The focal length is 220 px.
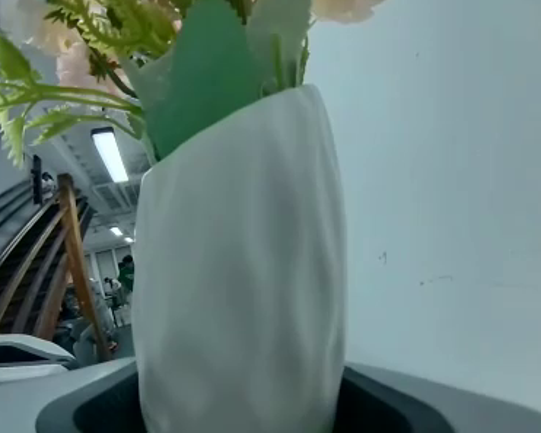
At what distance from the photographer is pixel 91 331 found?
5.306 feet

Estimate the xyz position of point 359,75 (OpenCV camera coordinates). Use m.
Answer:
(0.130, -0.208, 0.297)

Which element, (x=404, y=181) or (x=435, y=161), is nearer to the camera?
(x=435, y=161)

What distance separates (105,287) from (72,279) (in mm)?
1237

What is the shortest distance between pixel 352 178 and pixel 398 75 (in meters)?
0.159

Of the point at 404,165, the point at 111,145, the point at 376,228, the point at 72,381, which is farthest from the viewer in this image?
the point at 111,145

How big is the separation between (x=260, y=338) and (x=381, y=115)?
0.320 metres

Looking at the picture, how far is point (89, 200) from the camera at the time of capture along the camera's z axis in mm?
2948

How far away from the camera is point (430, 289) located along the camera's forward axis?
244mm

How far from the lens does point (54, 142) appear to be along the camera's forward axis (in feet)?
5.417

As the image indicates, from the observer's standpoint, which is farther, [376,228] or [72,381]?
[376,228]

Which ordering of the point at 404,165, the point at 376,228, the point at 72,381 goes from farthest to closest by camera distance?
the point at 376,228 → the point at 404,165 → the point at 72,381

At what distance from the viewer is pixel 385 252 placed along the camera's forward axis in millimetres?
305

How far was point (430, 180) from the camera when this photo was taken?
240 mm

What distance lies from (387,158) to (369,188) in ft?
0.166

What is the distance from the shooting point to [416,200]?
259mm

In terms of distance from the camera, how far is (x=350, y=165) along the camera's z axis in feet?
1.123

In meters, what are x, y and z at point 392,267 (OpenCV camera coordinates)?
(0.178, 0.068, 0.294)

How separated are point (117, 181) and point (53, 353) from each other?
126.23 inches

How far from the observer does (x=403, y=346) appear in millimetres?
273

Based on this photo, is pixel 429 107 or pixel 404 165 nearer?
pixel 429 107

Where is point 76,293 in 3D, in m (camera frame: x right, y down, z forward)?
(-2.228, 0.809, 1.861)

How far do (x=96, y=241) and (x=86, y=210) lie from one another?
565 millimetres
